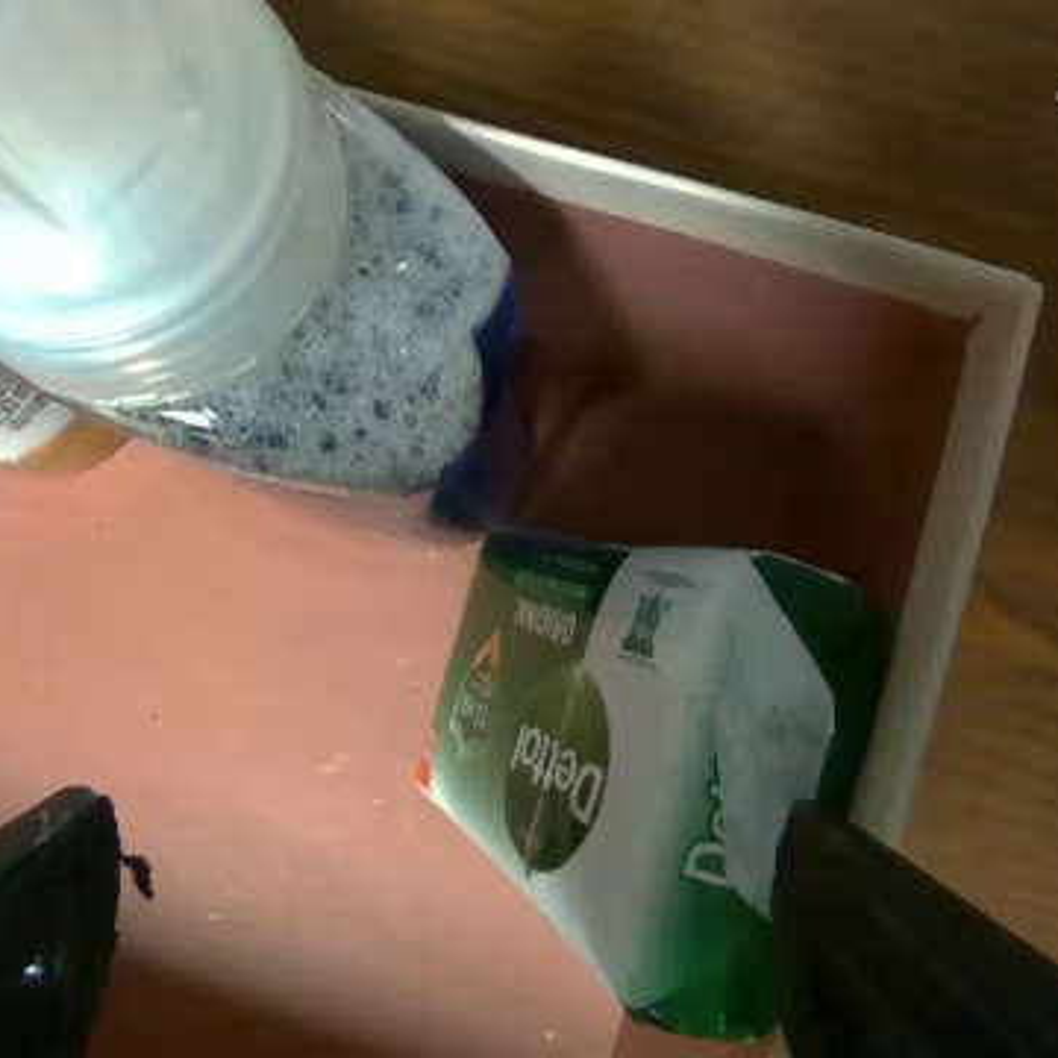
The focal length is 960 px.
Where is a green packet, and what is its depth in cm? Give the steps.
Pixel: (662, 677)
Edges: (585, 959), (702, 550)
Apparent size = sqrt((702 - 585)^2 + (959 - 550)^2) = 425 px
Real size: about 5.1 cm
Distance from the camera = focal length * real size / apparent size = 960 * 5.1 / 425 = 11.5 cm
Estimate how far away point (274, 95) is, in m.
0.086
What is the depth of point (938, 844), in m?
0.190
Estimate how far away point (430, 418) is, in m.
0.108
